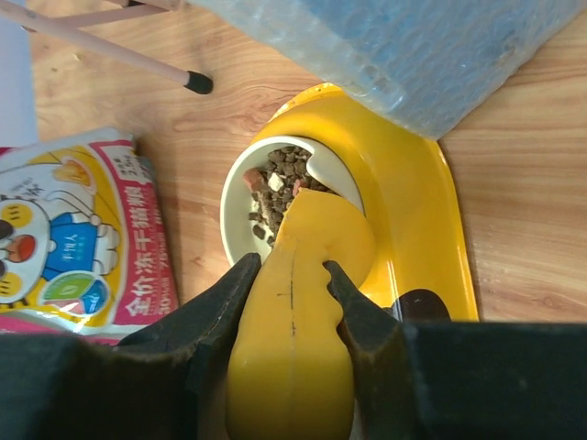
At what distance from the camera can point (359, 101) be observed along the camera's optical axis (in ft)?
0.624

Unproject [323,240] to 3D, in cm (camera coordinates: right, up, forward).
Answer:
(1.3, -0.9, 17.0)

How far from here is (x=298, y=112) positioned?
0.284 m

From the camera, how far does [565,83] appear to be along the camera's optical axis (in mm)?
200

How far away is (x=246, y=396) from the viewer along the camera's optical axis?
0.255 ft

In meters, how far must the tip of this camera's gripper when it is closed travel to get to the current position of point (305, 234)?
0.023

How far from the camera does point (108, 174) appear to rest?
0.430 m

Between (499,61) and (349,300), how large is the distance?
0.155m

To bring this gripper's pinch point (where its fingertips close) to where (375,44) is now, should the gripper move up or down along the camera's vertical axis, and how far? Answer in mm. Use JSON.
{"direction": "up", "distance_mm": 82}

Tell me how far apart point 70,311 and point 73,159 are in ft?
0.517

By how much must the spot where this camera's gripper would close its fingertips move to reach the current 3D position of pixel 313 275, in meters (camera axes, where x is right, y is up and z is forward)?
(0.007, 0.000, -0.030)

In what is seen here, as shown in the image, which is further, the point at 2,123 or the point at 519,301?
the point at 2,123

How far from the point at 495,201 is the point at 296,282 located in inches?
6.81

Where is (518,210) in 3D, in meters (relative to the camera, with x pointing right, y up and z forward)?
(0.131, 0.006, 0.223)

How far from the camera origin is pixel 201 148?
433mm

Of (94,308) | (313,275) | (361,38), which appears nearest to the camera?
(313,275)

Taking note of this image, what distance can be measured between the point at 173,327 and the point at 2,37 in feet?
3.225

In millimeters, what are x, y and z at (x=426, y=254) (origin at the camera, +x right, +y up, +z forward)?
(81, -21, 238)

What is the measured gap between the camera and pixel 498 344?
0.032 metres

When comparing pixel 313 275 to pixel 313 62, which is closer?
pixel 313 275

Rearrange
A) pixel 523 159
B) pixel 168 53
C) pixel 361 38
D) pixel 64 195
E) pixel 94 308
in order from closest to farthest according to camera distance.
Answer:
pixel 361 38 → pixel 523 159 → pixel 64 195 → pixel 94 308 → pixel 168 53

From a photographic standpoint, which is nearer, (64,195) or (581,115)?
(581,115)

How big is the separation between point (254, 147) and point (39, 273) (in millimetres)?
248

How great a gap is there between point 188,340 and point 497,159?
21.5 cm

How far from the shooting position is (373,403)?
52 mm

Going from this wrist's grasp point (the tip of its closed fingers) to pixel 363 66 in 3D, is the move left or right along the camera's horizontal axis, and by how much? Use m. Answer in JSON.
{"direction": "right", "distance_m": 0.029}

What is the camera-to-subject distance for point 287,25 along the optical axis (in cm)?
12.4
